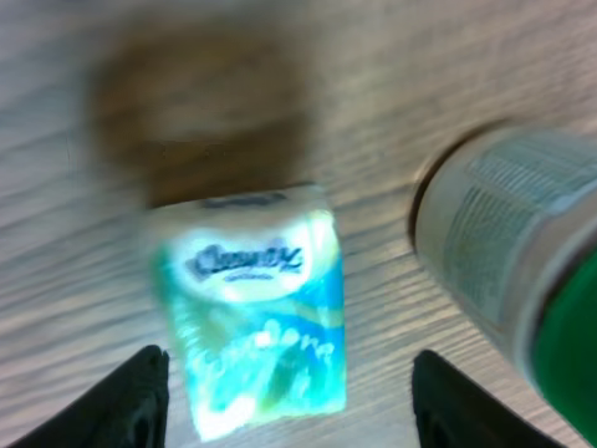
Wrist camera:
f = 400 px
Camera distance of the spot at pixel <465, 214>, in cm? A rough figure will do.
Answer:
about 12 cm
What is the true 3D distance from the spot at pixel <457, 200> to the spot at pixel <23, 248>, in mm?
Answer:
about 133 mm
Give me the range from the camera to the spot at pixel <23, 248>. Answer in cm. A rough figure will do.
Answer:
about 12 cm
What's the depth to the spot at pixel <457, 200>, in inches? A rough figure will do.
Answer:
about 5 in
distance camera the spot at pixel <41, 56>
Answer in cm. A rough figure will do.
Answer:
about 10 cm
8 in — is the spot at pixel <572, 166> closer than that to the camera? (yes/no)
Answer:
yes
